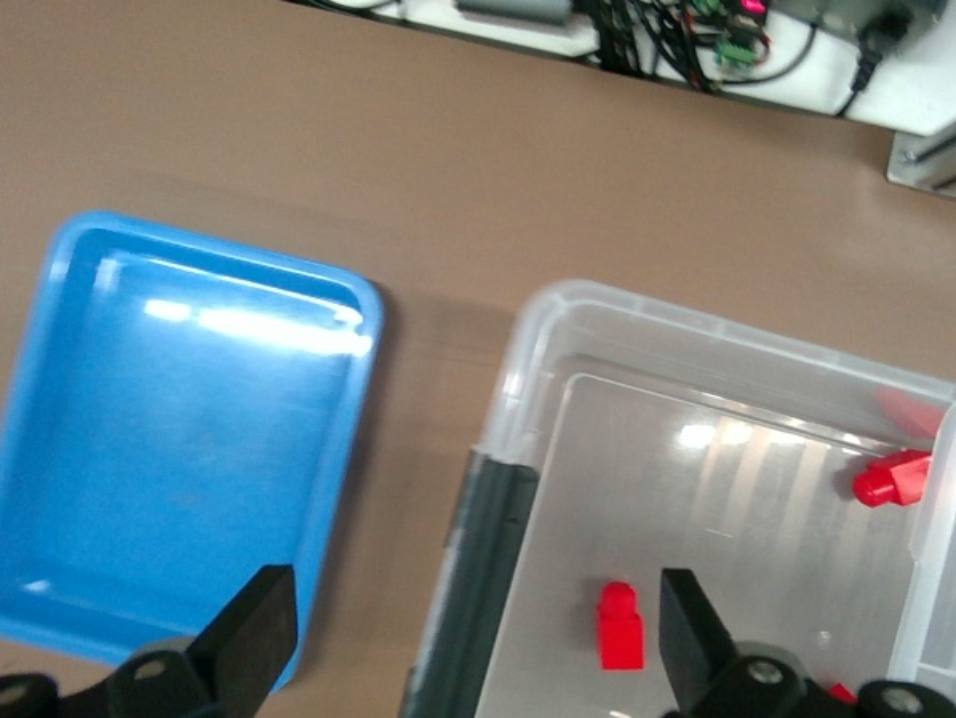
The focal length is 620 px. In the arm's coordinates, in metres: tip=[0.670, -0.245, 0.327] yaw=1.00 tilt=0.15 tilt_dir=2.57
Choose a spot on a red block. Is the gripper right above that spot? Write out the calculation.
Red block: pixel (619, 622)
Going straight down, the gripper lands at: (498, 510)
Offset right in the picture ≈ 0.080 m
Offset up in the picture ≈ -0.102 m
Picture right, in the arm's axes = (cos(yaw), sin(yaw)) = (cos(1.00), sin(1.00)) = (0.540, 0.841)
Picture up, in the arm's axes = (-sin(yaw), cos(yaw)) = (-0.841, 0.540)
Move = offset right · picture right + offset up · picture up = 0.080 · (0.540, 0.841) + (-0.102) · (-0.841, 0.540) = (0.129, 0.012) m
Goal = tip + move = (0.670, -0.245) + (0.129, 0.012) = (0.799, -0.233) m
Length of the move = √(0.129² + 0.012²) = 0.130 m
Lined up (within 0.02 m)? 0.130 ≥ 0.02, so no
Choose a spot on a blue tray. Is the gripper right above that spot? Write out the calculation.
Blue tray: pixel (194, 374)
Going straight down, the gripper lands at: (498, 510)
Offset right in the picture ≈ -0.247 m
Offset up in the picture ≈ 0.084 m
Picture right, in the arm's axes = (cos(yaw), sin(yaw)) = (cos(1.00), sin(1.00)) = (0.540, 0.841)
Picture up, in the arm's axes = (-sin(yaw), cos(yaw)) = (-0.841, 0.540)
Move = offset right · picture right + offset up · picture up = -0.247 · (0.540, 0.841) + 0.084 · (-0.841, 0.540) = (-0.204, -0.162) m
Goal = tip + move = (0.670, -0.245) + (-0.204, -0.162) = (0.466, -0.407) m
Length of the move = √((-0.204)² + (-0.162)²) = 0.260 m
Lined up (within 0.02 m)? 0.260 ≥ 0.02, so no
